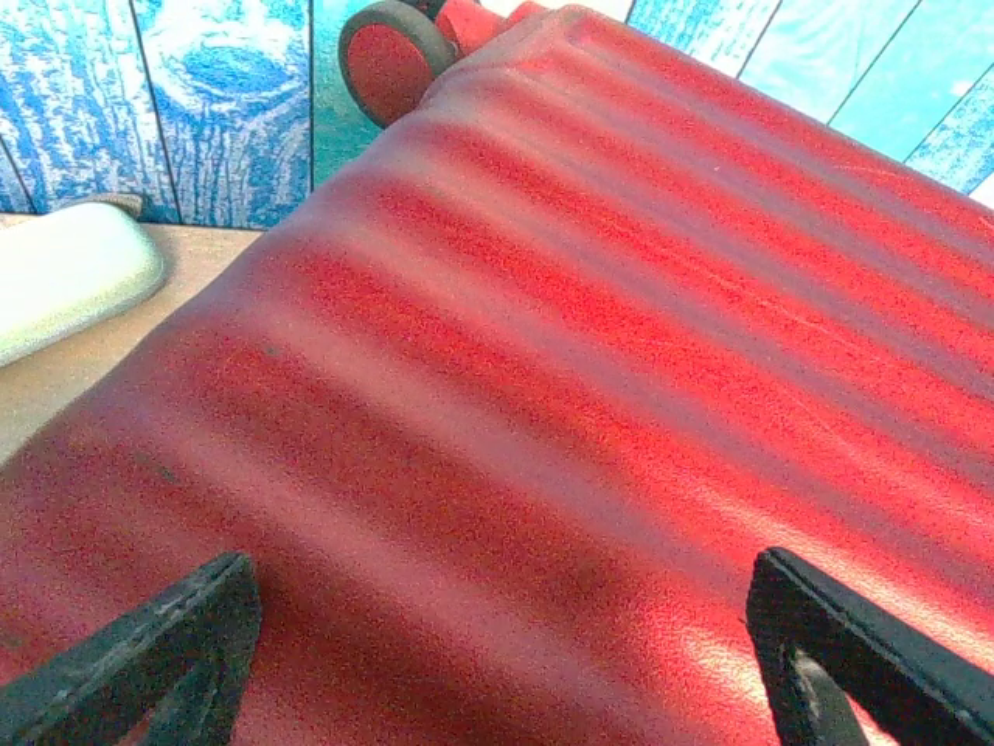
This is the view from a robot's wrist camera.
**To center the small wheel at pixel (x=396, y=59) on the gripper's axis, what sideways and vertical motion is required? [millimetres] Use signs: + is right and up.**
[-46, 75]

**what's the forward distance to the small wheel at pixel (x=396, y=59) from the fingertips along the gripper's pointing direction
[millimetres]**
218

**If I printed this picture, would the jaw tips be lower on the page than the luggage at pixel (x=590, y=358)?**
yes

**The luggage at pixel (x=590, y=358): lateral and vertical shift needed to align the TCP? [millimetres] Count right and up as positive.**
[20, 12]

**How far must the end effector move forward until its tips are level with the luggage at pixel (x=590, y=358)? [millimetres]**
58

